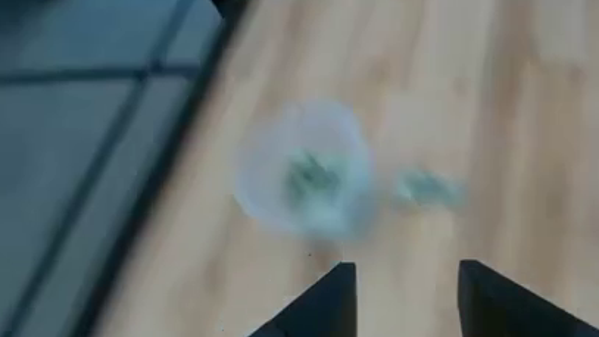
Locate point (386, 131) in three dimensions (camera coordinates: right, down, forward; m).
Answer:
(0.081, -0.034, 0.437)

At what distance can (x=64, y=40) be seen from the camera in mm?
2806

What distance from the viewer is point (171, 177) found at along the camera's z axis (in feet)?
1.751

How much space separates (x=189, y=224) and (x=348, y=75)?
0.219 metres

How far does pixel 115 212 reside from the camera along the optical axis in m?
1.887

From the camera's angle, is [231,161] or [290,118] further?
[231,161]

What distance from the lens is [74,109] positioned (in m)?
2.394

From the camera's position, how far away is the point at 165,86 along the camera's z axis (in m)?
2.179

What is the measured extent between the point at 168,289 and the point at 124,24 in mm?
2451

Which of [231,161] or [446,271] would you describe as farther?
[231,161]

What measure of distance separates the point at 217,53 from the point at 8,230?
75.19 inches

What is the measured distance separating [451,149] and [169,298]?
0.286 meters

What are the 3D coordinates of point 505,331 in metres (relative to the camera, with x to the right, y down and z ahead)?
(0.033, 0.026, 0.072)

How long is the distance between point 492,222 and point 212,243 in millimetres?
256

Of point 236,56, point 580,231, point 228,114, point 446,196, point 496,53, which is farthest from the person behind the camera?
point 236,56

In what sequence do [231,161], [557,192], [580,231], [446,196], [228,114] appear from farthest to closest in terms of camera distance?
[228,114], [231,161], [446,196], [557,192], [580,231]

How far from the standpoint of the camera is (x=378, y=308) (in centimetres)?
35.0

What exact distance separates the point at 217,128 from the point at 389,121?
20.0 centimetres

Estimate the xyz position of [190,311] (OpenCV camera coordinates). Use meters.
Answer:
(-0.095, 0.126, 0.430)

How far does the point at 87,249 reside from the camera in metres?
1.850

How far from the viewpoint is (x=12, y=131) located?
252.6cm

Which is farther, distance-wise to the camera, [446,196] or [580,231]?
[446,196]

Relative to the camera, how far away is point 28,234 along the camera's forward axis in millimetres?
2054
